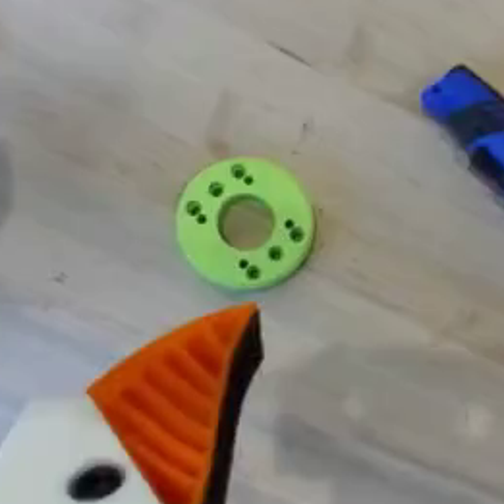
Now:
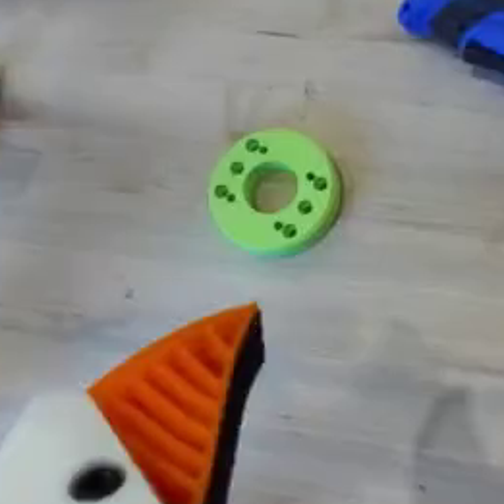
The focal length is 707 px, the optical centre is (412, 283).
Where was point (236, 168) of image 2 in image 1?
[215, 189]
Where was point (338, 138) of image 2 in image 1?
[323, 187]
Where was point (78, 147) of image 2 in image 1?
[38, 96]
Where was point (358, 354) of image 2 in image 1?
[285, 407]
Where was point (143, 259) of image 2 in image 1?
[85, 246]
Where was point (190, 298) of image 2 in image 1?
[127, 302]
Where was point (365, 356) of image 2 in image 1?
[292, 411]
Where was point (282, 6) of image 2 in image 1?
[304, 27]
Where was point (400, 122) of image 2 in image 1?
[388, 192]
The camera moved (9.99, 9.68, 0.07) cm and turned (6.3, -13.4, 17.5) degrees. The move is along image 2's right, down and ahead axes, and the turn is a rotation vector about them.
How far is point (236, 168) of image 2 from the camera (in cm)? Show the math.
Same point in image 1: (215, 189)
Lens distortion: small
With the camera's turn undone = (215, 189) rotated by (-6.3, 13.4, -17.5) degrees = (377, 305)
Disparity in x = 377 - 236 = 141 px
Pixels from centre = 377 - 412 = -35 px
Depth = (focal length * move right - pixels from centre * move ahead) / disparity = (707 * 9.99 - (-35) * 0.07) / 141 = (7062.93 - (-2.45)) / 141 = 7065.38 / 141 = 50.1 cm
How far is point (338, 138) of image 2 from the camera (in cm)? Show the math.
Same point in image 1: (323, 187)
Lens distortion: small
With the camera's turn undone = (323, 187) rotated by (-6.3, 13.4, -17.5) degrees = (474, 271)
Disparity in x = 474 - 338 = 136 px
Pixels from centre = 474 - 412 = 62 px
Depth = (focal length * move right - pixels from centre * move ahead) / disparity = (707 * 9.99 - 62 * 0.07) / 136 = (7062.93 - 4.34) / 136 = 7058.59 / 136 = 51.9 cm
